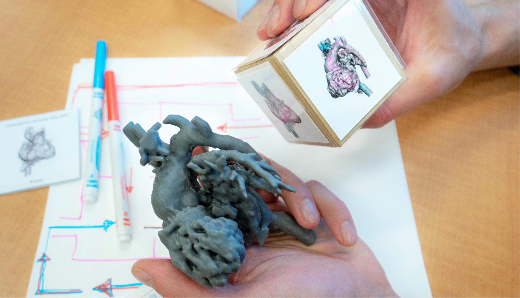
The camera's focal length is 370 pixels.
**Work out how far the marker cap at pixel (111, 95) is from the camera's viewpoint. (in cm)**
Around 30.0 centimeters

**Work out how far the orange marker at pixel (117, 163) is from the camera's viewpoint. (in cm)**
Around 28.0 centimeters

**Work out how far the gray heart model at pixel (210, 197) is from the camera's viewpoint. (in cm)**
Around 20.3 centimeters

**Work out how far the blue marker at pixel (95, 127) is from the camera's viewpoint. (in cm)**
Around 29.2 centimeters

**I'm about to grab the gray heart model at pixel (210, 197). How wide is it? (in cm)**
Around 8.2 centimeters

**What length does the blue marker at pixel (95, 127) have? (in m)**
Around 0.128 meters

